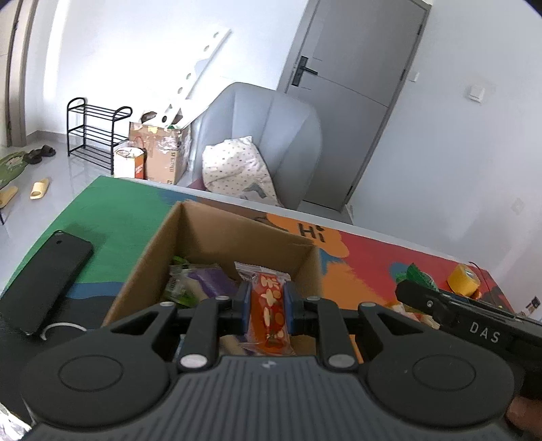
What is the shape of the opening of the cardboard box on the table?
The opening of the box is roughly rectangular.
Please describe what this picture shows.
A black gripper is positioned above an open cardboard box holding several items on a colourful table, with a chair, a wire rack and a door in the background.
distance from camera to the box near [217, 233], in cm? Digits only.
27.1
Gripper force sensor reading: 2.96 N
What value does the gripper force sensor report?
2.96 N
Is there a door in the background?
Yes, there is a door in the background.
